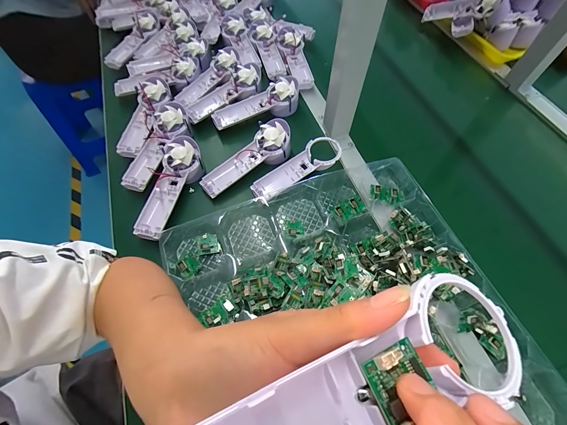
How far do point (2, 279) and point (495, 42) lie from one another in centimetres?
94.3

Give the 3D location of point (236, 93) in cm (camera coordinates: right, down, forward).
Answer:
(-9.5, -23.8, 55.7)

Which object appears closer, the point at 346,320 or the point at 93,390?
the point at 346,320

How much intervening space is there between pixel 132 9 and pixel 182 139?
44.7cm

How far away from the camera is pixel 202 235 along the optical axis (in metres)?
0.421

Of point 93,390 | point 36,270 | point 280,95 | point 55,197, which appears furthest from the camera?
point 55,197

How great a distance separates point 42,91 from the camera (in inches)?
39.60

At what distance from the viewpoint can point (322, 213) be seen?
430 millimetres

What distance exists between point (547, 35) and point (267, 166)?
56.9cm

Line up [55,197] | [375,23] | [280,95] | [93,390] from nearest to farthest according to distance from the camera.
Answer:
[375,23] < [93,390] < [280,95] < [55,197]

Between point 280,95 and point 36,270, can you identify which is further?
point 280,95

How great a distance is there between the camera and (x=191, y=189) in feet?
1.538

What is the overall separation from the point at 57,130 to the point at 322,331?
140.8cm

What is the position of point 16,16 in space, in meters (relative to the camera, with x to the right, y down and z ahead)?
(-0.729, -0.535, 0.759)

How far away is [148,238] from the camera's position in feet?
1.335

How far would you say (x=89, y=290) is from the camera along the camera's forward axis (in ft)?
0.909

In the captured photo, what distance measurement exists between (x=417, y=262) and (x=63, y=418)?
1.713 feet

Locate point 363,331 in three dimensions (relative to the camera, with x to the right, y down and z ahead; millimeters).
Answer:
(34, 51, 119)

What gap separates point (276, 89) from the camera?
0.529 meters

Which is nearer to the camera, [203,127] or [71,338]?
[71,338]

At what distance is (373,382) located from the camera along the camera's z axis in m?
0.115

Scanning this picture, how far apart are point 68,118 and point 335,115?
149.6 centimetres

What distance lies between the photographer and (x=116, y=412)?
1.285 ft
